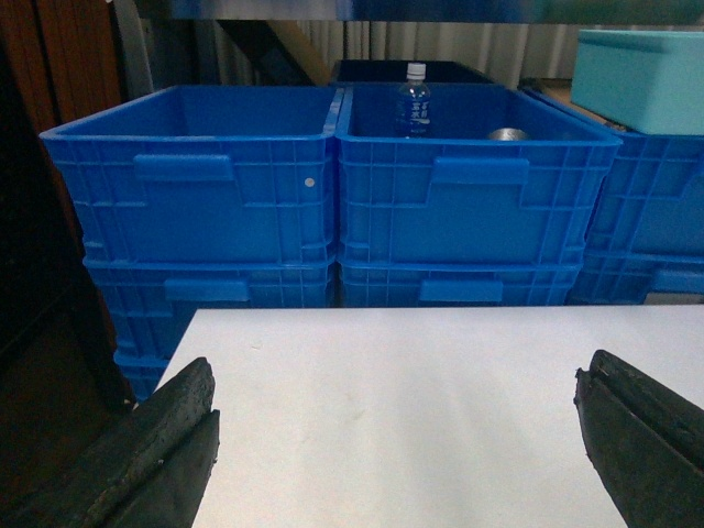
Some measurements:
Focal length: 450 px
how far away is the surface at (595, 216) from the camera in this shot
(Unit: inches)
22.3 in or so.

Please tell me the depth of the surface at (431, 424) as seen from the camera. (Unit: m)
I'd estimate 0.405 m.

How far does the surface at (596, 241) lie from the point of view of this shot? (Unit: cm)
57.8 cm.

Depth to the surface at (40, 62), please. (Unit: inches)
That's 29.6 in.

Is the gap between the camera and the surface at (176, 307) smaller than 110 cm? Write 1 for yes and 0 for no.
1

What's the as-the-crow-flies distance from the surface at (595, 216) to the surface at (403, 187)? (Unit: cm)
Best guess: 26.3 cm.

